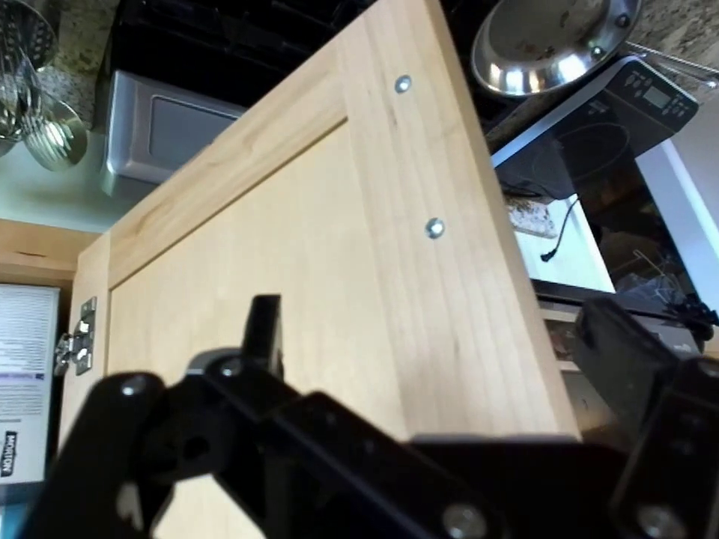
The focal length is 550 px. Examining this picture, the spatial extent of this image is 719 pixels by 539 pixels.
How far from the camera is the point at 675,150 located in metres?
2.231

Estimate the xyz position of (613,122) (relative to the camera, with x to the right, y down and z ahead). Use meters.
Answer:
(0.538, -0.313, 1.199)

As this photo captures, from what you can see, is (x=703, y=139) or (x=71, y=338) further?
(x=703, y=139)

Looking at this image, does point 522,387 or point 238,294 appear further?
point 238,294

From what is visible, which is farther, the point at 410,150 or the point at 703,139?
the point at 703,139

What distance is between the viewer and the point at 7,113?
2.148 feet

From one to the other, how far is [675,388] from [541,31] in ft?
3.303

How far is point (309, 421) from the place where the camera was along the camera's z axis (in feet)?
0.298

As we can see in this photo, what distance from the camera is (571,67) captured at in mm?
1039

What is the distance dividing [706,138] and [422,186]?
233.0cm

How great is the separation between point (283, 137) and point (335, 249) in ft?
0.282

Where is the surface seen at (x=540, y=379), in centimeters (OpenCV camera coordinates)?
(6.0, 3.7, 18.7)

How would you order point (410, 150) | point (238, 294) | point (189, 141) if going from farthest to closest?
point (189, 141)
point (238, 294)
point (410, 150)

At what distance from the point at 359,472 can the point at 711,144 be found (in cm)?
247.3

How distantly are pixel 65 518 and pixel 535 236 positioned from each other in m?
1.574

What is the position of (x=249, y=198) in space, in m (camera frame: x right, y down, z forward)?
(-0.065, -0.042, 0.322)

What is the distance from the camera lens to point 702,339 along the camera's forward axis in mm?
807

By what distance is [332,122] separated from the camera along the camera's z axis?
0.942ft

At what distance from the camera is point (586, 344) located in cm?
16.0

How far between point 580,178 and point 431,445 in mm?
1441

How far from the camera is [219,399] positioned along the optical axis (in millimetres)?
107

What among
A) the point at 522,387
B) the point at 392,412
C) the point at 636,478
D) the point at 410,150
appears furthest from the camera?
the point at 410,150

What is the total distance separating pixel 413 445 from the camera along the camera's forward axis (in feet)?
0.320
